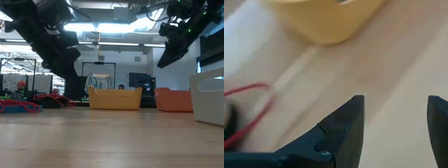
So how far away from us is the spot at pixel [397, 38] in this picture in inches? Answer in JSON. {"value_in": 8.4}
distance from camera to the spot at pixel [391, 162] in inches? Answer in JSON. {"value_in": 6.8}
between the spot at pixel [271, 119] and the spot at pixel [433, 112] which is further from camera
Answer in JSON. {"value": "spot at pixel [271, 119]"}
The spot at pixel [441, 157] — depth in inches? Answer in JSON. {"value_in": 3.2}
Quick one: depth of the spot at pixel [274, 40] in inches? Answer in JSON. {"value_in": 9.8}
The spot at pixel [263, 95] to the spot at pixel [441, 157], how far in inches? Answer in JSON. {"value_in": 6.9}
